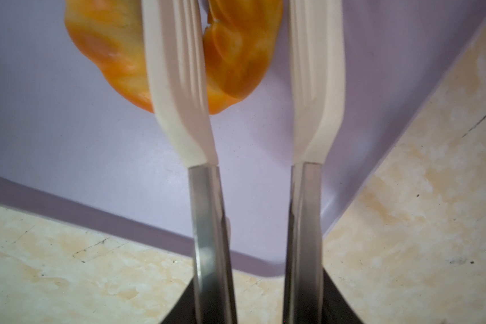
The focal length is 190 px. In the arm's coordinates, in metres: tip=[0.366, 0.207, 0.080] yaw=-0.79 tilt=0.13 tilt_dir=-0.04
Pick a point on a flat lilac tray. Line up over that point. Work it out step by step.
Flat lilac tray: pixel (68, 130)
Where the gripper would land: (247, 186)
Offset right in the picture ≈ -0.117 m
Offset up in the picture ≈ 0.047 m
Picture right, in the arm's axes = (cos(yaw), sin(yaw)) = (cos(-0.79), sin(-0.79)) = (0.704, -0.710)
Picture up, in the arm's axes = (-sin(yaw), cos(yaw)) = (0.710, 0.704)
Move = offset right × picture right + offset up × picture up = -0.117 × (0.704, -0.710) + 0.047 × (0.710, 0.704) = (-0.049, 0.116) m
New position = tip + move = (0.366, 0.207) + (-0.049, 0.116) = (0.317, 0.323) m
Distance to move = √((-0.049)² + 0.116²) = 0.126 m
Lined up to begin with (within 0.02 m)? 0.126 ≥ 0.02, so no
